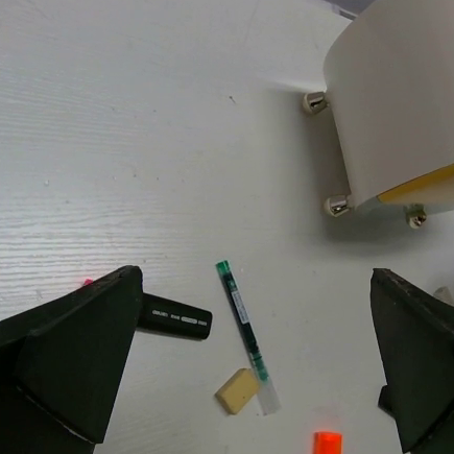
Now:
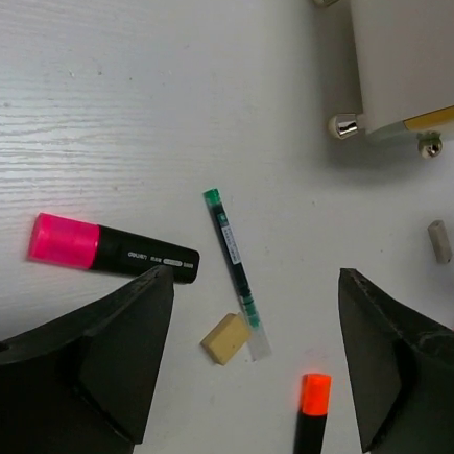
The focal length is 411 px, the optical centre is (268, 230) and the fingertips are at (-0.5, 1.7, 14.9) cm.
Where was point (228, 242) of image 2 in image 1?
[237, 304]
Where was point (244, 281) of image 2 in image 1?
[253, 338]
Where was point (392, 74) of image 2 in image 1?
[365, 161]
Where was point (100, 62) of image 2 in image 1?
[135, 167]
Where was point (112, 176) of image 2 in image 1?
[142, 252]
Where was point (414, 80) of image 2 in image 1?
[381, 163]
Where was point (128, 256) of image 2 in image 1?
[152, 314]
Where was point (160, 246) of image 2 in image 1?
[178, 307]
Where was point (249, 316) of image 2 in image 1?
[259, 371]
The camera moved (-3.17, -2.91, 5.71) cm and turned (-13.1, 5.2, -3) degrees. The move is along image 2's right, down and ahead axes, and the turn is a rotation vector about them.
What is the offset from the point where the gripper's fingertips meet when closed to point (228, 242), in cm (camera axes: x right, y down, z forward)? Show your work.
Same point in image 1: (237, 304)
Lens distortion: small
Corrected for the turn = (237, 304) rotated by (13.1, -5.2, 3) degrees = (198, 207)
Disparity in y = 207 - 242 = -35 px
Pixels from centre = 207 - 230 = -23 px
Depth = (focal length × move down - pixels from centre × move ahead) / disparity = (411 × (-2.91) - (-23) × 5.71) / (-35) = (-1196.01 - (-131.33)) / (-35) = -1064.68 / (-35) = 30.4 cm
Right of the camera = (x - centre x) × depth / focal length = (228 - 268) × 30.4 / 411 = -3.0 cm
Down from the camera = (y - centre y) × depth / focal length = (242 - 230) × 30.4 / 411 = 0.9 cm
From the fingertips = (right, down, depth) - fingertips = (-3.0, 0.9, 30.4) - (-0.5, 1.7, 14.9) = (-2.5, -0.8, 15.5) cm
Between the fingers? no
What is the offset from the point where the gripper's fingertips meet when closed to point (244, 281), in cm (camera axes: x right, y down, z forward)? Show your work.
Same point in image 1: (253, 338)
Lens distortion: small
Corrected for the turn = (253, 338) rotated by (13.1, -5.2, 3) degrees = (213, 240)
Disparity in y = 240 - 281 = -41 px
Pixels from centre = 240 - 230 = 10 px
Depth = (focal length × move down - pixels from centre × move ahead) / disparity = (411 × (-2.91) - 10 × 5.71) / (-41) = (-1196.01 - 57.1) / (-41) = -1253.11 / (-41) = 30.6 cm
Right of the camera = (x - centre x) × depth / focal length = (244 - 268) × 30.6 / 411 = -1.8 cm
Down from the camera = (y - centre y) × depth / focal length = (281 - 230) × 30.6 / 411 = 3.8 cm
From the fingertips = (right, down, depth) - fingertips = (-1.8, 3.8, 30.6) - (-0.5, 1.7, 14.9) = (-1.3, 2.1, 15.7) cm
Between the fingers? no
